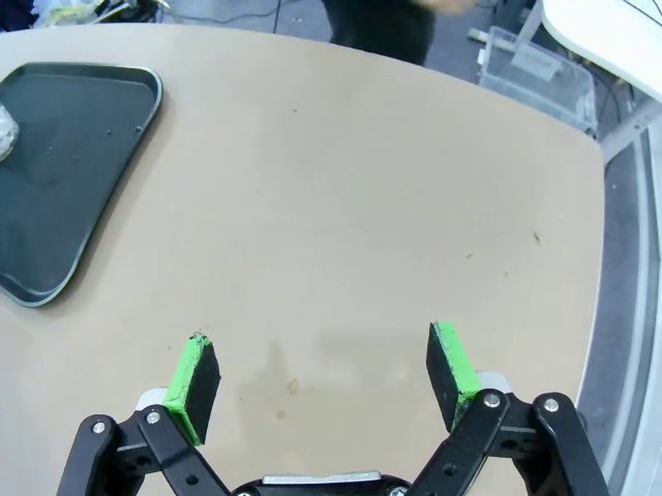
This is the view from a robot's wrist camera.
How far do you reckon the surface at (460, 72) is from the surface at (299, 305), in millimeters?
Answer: 1544 mm
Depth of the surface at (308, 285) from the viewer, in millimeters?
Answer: 280 mm
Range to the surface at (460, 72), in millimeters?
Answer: 1434 mm
